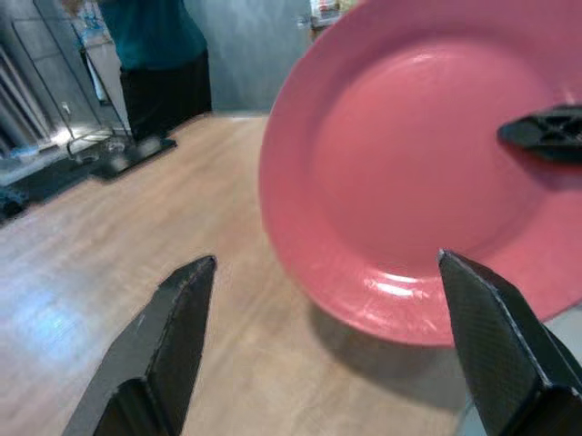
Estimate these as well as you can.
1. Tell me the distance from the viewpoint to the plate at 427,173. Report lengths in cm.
Close to 20.0 cm.
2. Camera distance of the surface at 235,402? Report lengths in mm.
Its depth is about 214 mm.
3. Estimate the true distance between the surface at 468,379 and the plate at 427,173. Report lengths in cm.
It comes to 13.3 cm.
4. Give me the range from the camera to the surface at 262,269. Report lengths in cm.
That's 31.4 cm.
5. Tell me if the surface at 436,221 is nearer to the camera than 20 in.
Yes
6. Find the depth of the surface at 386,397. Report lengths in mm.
About 200 mm.
